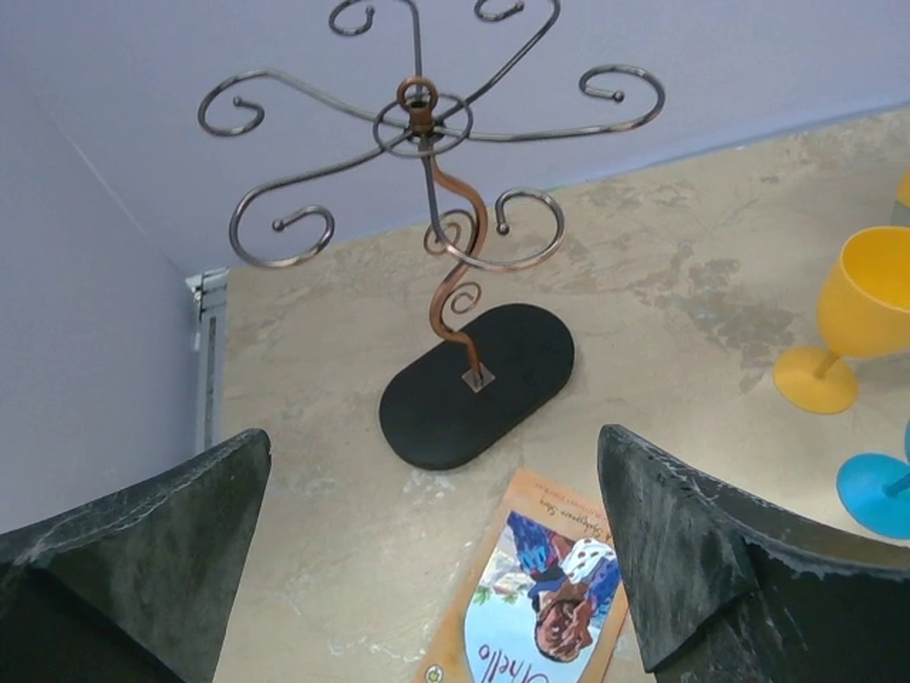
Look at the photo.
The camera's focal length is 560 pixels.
**Question:** If this photo were flipped top to bottom, which half would the yellow cup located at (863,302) appear in, right or left?
A. left
B. right
**Answer:** B

**Question:** The arm sets a ruler down so it separates the book from the yellow cup. Which side of the ruler is the book on in the image, right or left?
A. right
B. left
**Answer:** B

**Question:** Sideways bump of the book with the gripper: leading edge is left or right, camera view?
A. right
B. left
**Answer:** A

